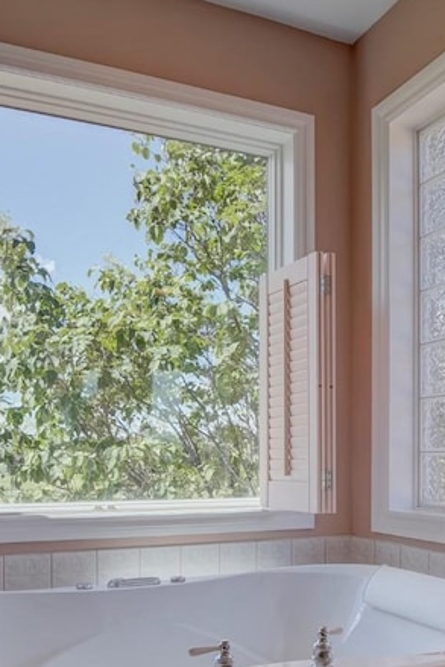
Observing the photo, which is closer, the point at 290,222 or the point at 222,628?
the point at 222,628

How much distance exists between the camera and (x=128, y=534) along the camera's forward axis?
2290 mm

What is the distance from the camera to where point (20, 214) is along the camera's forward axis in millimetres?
2518

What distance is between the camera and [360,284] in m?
2.76

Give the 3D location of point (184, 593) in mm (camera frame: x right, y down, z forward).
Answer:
(-125, 850, 2103)

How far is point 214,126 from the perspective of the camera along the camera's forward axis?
2.76 metres

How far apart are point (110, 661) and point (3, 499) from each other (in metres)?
0.70

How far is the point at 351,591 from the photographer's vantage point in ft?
7.14

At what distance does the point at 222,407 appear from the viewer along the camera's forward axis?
2685 millimetres

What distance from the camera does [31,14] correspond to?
2473mm

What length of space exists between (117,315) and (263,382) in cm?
60

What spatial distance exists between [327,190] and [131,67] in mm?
853

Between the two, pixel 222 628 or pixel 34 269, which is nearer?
pixel 222 628

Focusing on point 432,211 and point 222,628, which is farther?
point 432,211

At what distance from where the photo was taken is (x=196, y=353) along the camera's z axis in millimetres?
2669

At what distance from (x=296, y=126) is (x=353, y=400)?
1.08 meters

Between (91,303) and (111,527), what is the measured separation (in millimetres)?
820

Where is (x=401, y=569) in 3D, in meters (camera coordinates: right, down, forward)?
(0.61, 0.80, 2.19)

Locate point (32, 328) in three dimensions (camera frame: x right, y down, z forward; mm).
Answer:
(-668, 0, 2450)

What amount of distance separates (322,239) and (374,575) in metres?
1.34

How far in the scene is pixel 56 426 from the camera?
2.42 m
